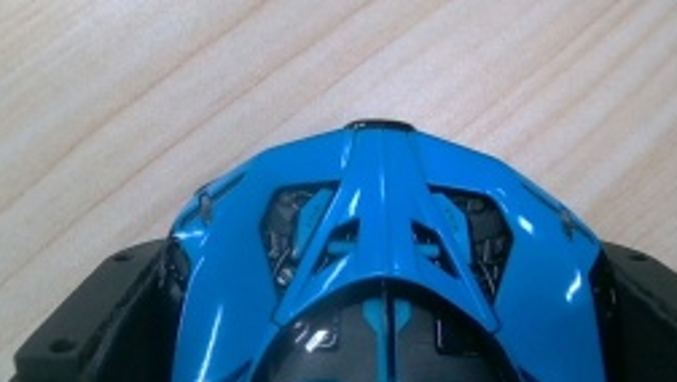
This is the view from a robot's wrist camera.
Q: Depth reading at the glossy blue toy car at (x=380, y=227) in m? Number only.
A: 0.075
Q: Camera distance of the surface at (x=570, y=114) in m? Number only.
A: 0.124
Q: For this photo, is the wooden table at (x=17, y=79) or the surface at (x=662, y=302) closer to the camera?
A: surface at (x=662, y=302)
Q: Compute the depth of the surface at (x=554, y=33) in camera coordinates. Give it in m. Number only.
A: 0.131
